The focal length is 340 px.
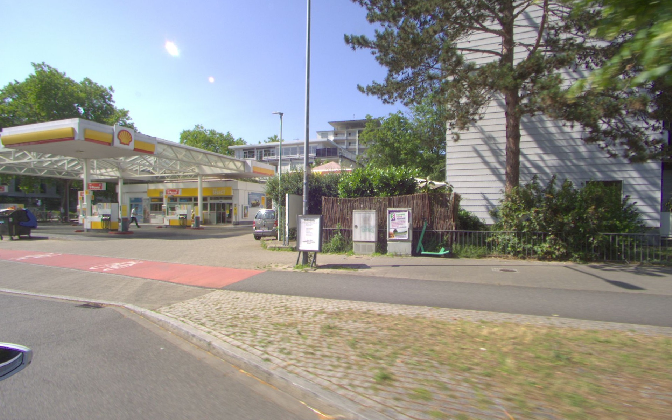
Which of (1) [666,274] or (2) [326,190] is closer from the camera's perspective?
(1) [666,274]

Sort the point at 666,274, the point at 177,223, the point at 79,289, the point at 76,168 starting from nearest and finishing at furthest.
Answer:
1. the point at 79,289
2. the point at 666,274
3. the point at 177,223
4. the point at 76,168

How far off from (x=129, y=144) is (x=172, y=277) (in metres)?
15.4

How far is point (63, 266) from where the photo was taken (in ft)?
32.0

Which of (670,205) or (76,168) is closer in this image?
(670,205)

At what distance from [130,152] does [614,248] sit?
79.6 feet

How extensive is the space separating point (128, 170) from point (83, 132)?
23169 millimetres

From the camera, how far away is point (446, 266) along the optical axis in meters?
9.01

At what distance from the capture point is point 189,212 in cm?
2949

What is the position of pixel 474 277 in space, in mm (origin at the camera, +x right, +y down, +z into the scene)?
(3083, 1308, 7703)

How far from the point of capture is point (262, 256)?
11.3 metres

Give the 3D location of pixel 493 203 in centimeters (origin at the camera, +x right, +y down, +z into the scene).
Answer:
(702, -55, 1536)

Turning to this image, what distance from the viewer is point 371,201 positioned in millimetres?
11460

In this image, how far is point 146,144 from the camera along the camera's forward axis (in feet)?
69.7

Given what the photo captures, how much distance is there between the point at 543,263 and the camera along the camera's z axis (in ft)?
31.1

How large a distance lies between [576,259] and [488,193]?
6.44 meters

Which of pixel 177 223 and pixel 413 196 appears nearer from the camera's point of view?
pixel 413 196

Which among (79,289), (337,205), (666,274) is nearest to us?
(79,289)

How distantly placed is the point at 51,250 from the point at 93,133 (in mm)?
7800

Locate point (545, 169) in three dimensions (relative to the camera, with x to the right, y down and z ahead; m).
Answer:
(8.90, -1.93, 14.62)

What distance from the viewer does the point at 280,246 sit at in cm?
1257

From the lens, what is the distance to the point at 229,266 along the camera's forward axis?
9.61 meters

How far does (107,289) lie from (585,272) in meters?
10.6
